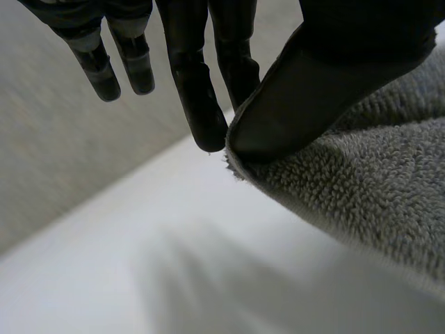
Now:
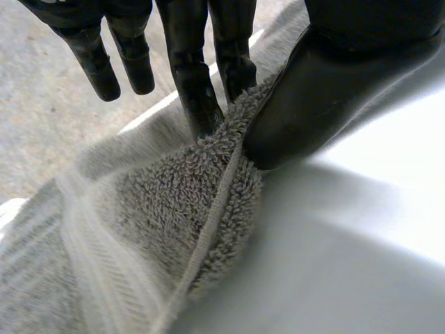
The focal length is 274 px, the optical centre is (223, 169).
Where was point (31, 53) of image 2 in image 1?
[78, 94]
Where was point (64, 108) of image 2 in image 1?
[99, 142]
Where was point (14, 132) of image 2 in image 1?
[54, 162]
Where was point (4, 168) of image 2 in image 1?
[41, 193]
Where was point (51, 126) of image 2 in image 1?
[86, 157]
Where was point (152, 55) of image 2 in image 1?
hidden
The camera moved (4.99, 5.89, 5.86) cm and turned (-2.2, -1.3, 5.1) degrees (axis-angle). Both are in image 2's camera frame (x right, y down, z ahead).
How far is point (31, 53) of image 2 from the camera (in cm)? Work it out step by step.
Match in image 1: (78, 94)
Lens distortion: small
Corrected for the turn = (78, 94) rotated by (2.2, 1.3, -5.1) degrees = (78, 97)
Parallax in x = 78 − 31 = 47 px
Pixels from centre = 78 − 223 = -145 px
Depth = (focal length × move right − pixels from centre × move ahead) ÷ parallax = (274 × 4.99 − (-145) × 5.86) ÷ 47 = (1367.26 − (-849.7)) ÷ 47 = 2216.96 ÷ 47 = 47.2 cm
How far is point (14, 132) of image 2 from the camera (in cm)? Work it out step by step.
Match in image 1: (54, 162)
Lens distortion: small
Corrected for the turn = (54, 162) rotated by (2.2, 1.3, -5.1) degrees = (62, 166)
Parallax in x = 62 − 14 = 48 px
Pixels from centre = 62 − 223 = -161 px
Depth = (focal length × move right − pixels from centre × move ahead) ÷ parallax = (274 × 4.99 − (-161) × 5.86) ÷ 48 = (1367.26 − (-943.46)) ÷ 48 = 2310.72 ÷ 48 = 48.1 cm
